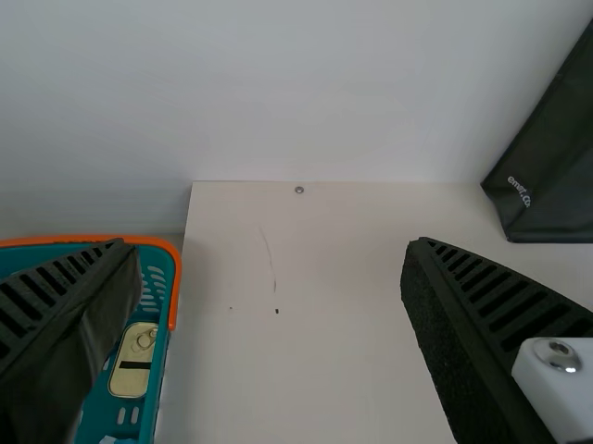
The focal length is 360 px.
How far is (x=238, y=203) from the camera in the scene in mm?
561

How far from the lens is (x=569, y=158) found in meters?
0.445

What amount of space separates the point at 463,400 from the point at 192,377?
38.5cm

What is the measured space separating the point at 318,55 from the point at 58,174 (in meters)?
0.422

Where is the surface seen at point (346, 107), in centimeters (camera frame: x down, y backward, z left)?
(-14.8, -49.1, -6.7)

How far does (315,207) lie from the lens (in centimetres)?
56.7

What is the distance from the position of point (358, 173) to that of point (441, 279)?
0.509 m

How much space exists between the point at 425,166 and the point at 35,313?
583 millimetres

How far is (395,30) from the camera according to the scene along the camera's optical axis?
1.353 ft

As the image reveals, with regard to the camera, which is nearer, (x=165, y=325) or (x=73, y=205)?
(x=165, y=325)

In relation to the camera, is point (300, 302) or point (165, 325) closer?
point (165, 325)

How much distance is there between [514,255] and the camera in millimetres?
537

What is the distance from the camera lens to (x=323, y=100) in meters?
0.479

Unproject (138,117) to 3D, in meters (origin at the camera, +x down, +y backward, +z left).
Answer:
(-0.132, -0.478, 0.210)

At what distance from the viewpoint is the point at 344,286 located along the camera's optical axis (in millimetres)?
485

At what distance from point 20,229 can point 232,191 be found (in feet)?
1.287

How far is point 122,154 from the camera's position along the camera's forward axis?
0.523 m

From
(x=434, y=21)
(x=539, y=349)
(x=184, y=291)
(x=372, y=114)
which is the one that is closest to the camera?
(x=539, y=349)

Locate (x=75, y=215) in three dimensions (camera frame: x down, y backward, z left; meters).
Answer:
(0.000, -0.617, 0.380)

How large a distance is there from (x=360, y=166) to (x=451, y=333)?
0.516 m

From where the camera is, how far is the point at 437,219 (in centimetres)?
56.9

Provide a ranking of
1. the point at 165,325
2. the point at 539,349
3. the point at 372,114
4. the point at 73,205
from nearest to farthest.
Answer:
1. the point at 539,349
2. the point at 165,325
3. the point at 372,114
4. the point at 73,205

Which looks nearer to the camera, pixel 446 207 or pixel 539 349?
pixel 539 349
